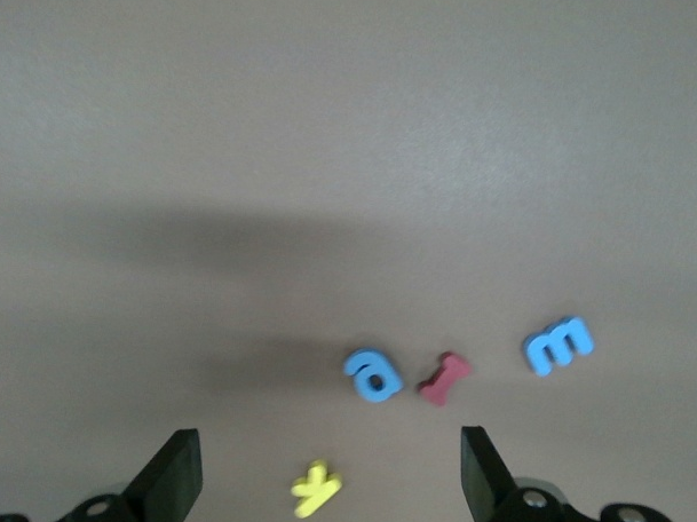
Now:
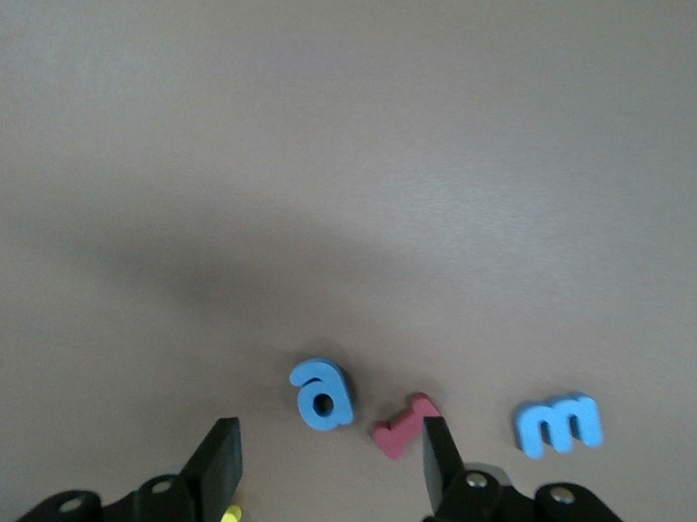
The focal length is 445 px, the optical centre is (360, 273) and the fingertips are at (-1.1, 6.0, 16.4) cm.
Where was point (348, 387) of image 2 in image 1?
[391, 363]
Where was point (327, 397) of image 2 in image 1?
[378, 376]
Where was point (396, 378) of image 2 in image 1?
[426, 345]
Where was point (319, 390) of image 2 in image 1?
[370, 373]
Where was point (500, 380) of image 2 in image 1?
[505, 324]
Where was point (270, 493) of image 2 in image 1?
[357, 459]
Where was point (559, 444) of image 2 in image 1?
[561, 359]
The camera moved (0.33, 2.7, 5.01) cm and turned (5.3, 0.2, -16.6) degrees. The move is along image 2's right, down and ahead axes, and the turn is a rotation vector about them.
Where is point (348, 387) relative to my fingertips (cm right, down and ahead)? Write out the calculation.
In image 1: (391, 363)
Lens distortion: small
Corrected for the turn = (391, 363) rotated by (-5.3, -0.2, 16.6) degrees = (357, 411)
Shift in y = 411 − 387 = 24 px
Pixels from centre = 411 − 273 = 138 px
Depth = (focal length × move down − pixels from centre × move ahead) / shift = (445 × 2.7 − 138 × 5.01) / 24 = (1201.5 − 691.38) / 24 = 510.12 / 24 = 21.3 cm
Right of the camera = (x − centre x) × depth / focal length = (348 − 360) × 21.3 / 445 = -0.6 cm
Down from the camera = (y − centre y) × depth / focal length = (387 − 273) × 21.3 / 445 = 5.5 cm
From the fingertips = (right, down, depth) − fingertips = (-0.6, 5.5, 21.3) − (-1.1, 6.0, 16.4) = (0.5, -0.5, 4.9) cm
Would the fingertips close on that exact spot? no
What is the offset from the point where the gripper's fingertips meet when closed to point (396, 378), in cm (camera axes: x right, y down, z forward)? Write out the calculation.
In image 1: (426, 345)
Lens distortion: small
Corrected for the turn = (426, 345) rotated by (-5.3, -0.2, 16.6) degrees = (396, 404)
Shift in y = 404 − 378 = 26 px
Pixels from centre = 404 − 273 = 131 px
Depth = (focal length × move down − pixels from centre × move ahead) / shift = (445 × 2.7 − 131 × 5.01) / 26 = (1201.5 − 656.31) / 26 = 545.19 / 26 = 21.0 cm
Right of the camera = (x − centre x) × depth / focal length = (396 − 360) × 21.0 / 445 = 1.7 cm
Down from the camera = (y − centre y) × depth / focal length = (378 − 273) × 21.0 / 445 = 5.0 cm
From the fingertips = (right, down, depth) − fingertips = (1.7, 5.0, 21.0) − (-1.1, 6.0, 16.4) = (2.8, -1.0, 4.6) cm
Would the fingertips close on that exact spot? no
